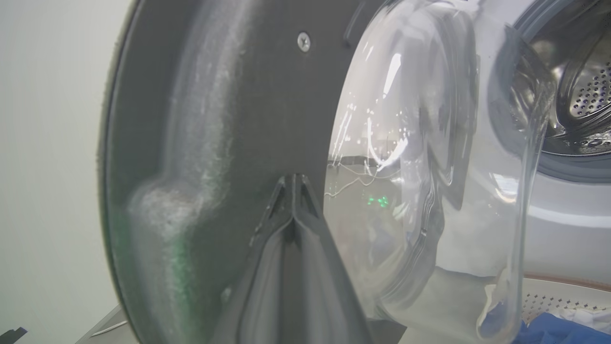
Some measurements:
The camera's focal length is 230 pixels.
I want to know how far point 83,322 is from the camera. In mm, please. A rough figure will do. Write numbers in words.
Five hundred ninety-three millimetres.
I want to know how far point 546,17 is from the camera. In mm, please. A rough figure will do. Write numbers in words.
Three hundred eight millimetres.
I want to know how far point 544,277 is from the camera. In mm, please. A rough figure will do. Write numbers in words.
Four hundred twelve millimetres.
I want to know how far point 548,318 is from the camera. In mm, please. A rough figure will do. Write numbers in words.
Four hundred twelve millimetres.
